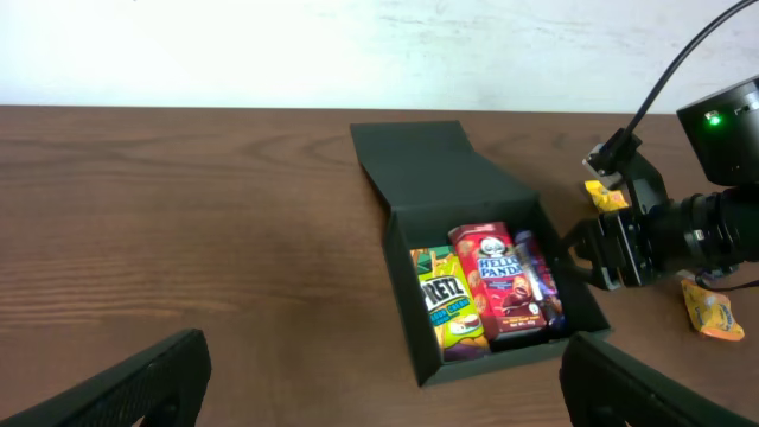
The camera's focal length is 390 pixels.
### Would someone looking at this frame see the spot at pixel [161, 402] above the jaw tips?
no

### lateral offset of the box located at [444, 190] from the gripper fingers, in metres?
0.079 m to the right

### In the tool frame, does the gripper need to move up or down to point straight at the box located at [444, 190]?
down

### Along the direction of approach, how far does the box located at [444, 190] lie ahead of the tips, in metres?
0.388 m

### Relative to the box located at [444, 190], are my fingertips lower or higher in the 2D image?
lower

